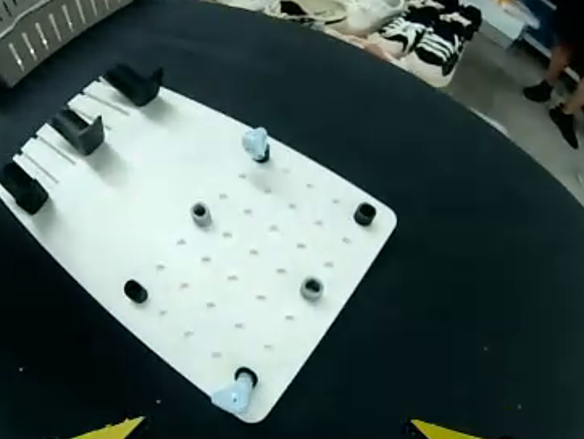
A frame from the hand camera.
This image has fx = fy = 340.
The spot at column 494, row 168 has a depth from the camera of 26.8 centimeters.
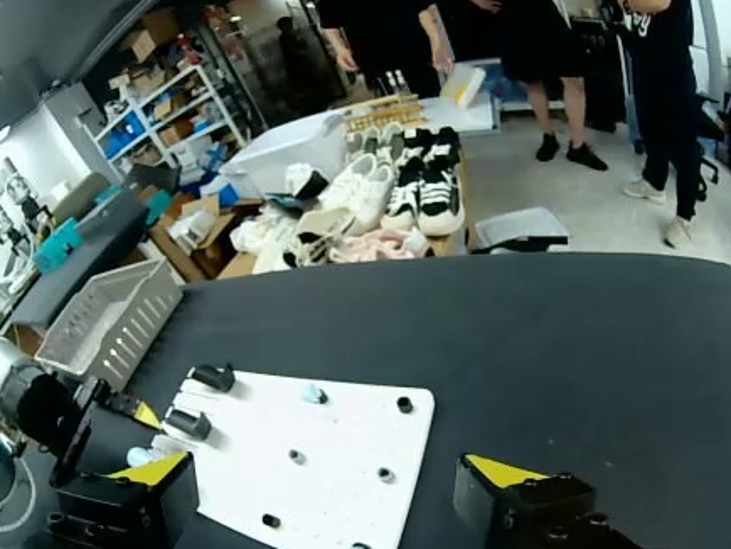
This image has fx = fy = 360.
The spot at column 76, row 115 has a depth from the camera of 329.4 centimeters.
